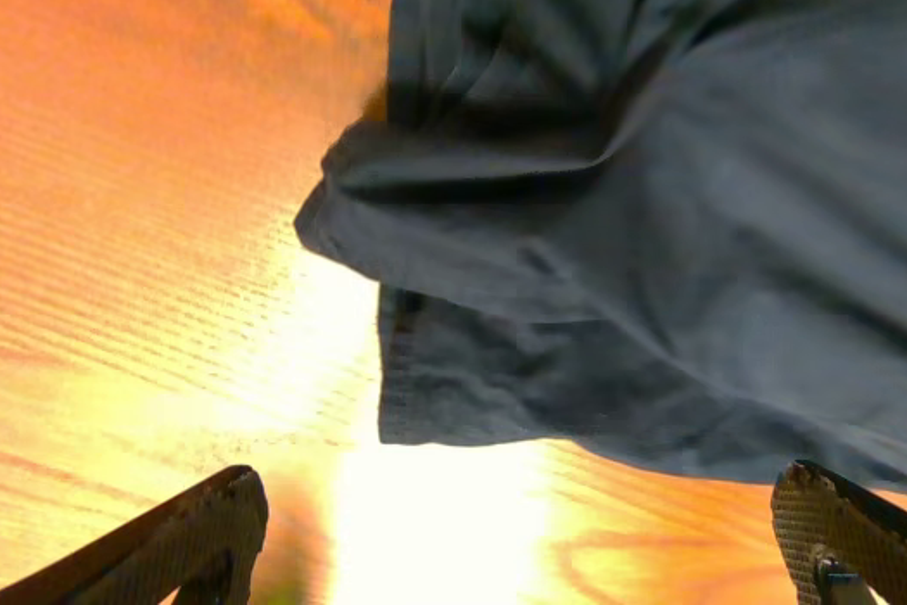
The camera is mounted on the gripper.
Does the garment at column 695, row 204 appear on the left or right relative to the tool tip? right
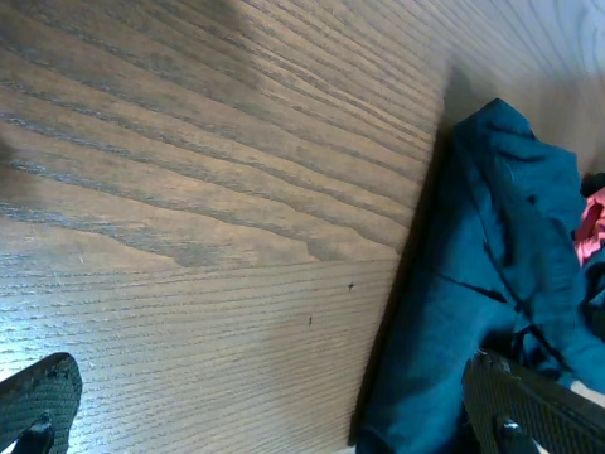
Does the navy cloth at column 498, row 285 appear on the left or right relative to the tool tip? right
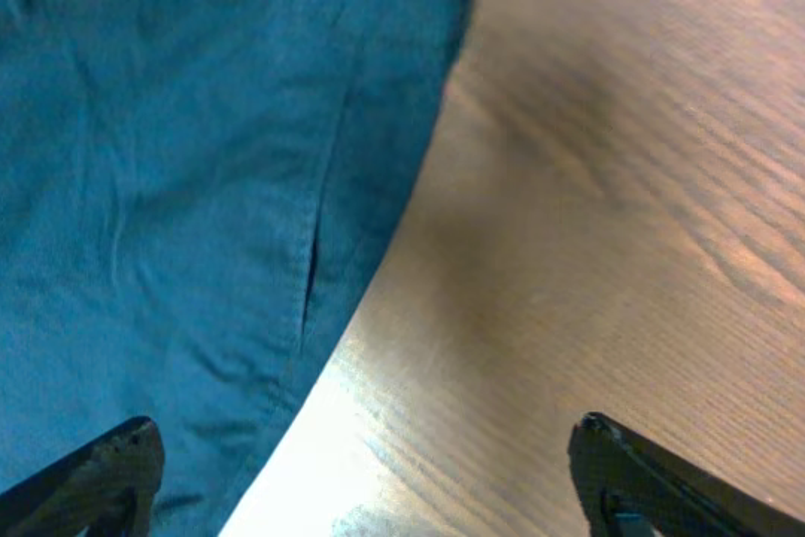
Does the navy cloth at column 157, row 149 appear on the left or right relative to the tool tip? left
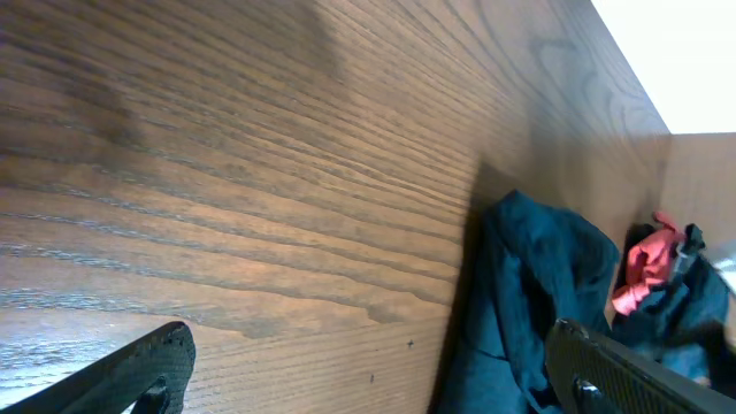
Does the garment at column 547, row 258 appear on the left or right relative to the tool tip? right
